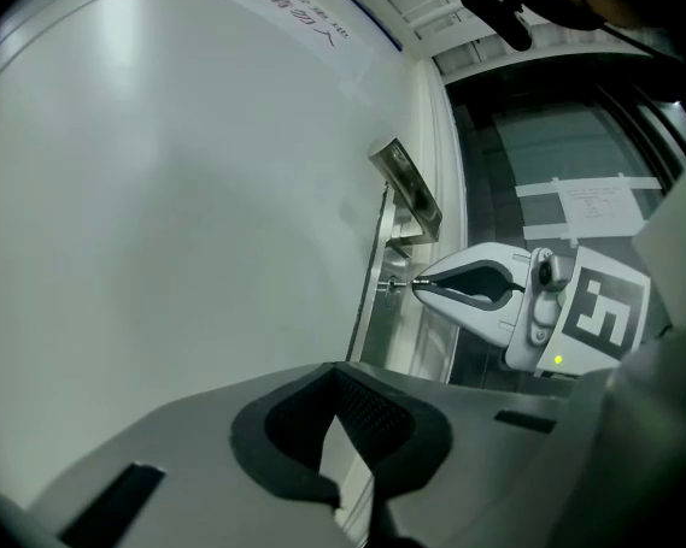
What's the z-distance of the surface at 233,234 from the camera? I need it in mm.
108
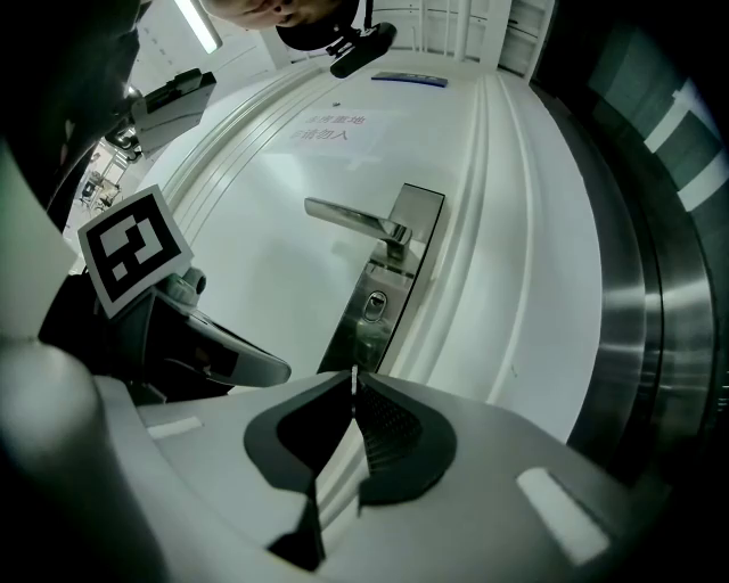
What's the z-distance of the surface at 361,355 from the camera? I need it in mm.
201
